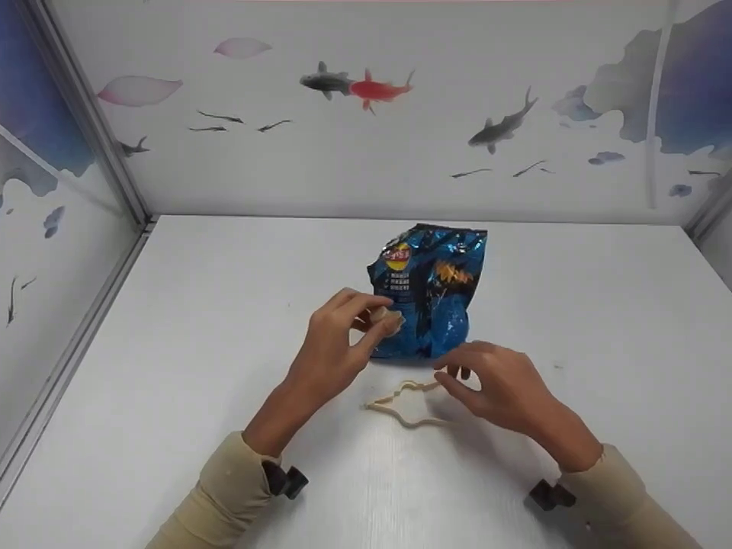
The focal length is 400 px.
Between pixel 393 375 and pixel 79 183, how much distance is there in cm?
63.4

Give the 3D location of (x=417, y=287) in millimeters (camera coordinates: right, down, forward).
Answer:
(75, 18, 583)

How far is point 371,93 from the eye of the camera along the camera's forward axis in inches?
27.54

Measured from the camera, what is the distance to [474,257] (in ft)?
1.902

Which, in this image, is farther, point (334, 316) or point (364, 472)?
point (364, 472)

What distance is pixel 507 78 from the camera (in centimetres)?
67.6

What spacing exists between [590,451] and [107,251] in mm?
863

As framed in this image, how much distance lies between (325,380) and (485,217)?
0.591m

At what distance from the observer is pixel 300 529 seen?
0.481m

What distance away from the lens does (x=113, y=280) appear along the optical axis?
32.45 inches

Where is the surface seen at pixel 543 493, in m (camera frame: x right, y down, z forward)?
(0.207, 0.255, 0.470)

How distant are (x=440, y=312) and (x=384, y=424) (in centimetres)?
17.7

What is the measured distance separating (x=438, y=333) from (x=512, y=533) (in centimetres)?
25.8

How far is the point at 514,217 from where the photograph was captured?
2.887 ft

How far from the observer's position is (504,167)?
79.7 cm

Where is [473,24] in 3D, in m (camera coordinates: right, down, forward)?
(0.167, -0.385, 0.622)

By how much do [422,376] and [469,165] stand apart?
0.430m

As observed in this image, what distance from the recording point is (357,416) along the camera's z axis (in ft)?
1.864

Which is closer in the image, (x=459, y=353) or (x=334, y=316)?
(x=334, y=316)

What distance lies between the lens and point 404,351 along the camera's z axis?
1.956ft
